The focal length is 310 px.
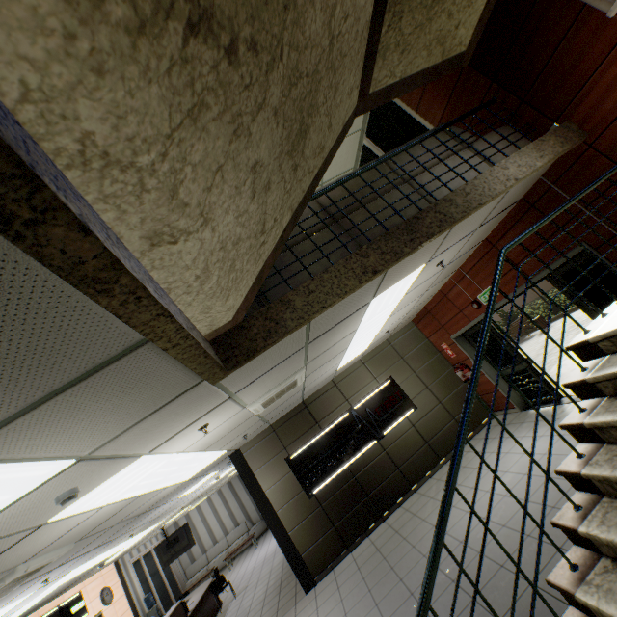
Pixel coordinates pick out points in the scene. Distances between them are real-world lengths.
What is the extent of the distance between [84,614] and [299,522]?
8.71 meters

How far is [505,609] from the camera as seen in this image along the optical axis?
123 inches

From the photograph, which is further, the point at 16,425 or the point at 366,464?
the point at 366,464

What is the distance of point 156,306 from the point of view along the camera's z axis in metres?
1.23

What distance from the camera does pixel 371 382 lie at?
27.7 feet

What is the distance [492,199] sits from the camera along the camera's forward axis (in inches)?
127

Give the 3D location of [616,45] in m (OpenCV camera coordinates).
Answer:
(3.10, -2.65, 3.11)

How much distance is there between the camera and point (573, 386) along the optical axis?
2.42m

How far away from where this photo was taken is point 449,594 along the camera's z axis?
3.80 m

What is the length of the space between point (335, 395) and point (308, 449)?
1493 mm

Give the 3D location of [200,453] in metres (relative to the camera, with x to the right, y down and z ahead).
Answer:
(-1.74, 2.33, 4.96)

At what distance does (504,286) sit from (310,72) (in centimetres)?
537

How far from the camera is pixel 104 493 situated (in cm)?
330

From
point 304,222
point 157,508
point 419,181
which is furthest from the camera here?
point 157,508

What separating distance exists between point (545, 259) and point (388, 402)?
16.2 feet

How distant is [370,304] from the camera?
4.03 m

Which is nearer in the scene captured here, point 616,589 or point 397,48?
point 616,589

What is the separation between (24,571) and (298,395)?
4.60 metres

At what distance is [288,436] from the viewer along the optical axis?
784 centimetres

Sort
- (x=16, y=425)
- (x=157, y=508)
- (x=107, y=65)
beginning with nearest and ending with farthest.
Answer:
(x=107, y=65) → (x=16, y=425) → (x=157, y=508)

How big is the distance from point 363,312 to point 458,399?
19.1 feet

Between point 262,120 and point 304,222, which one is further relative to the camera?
point 304,222

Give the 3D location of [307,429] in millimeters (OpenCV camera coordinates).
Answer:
(-37, 3105, 7918)
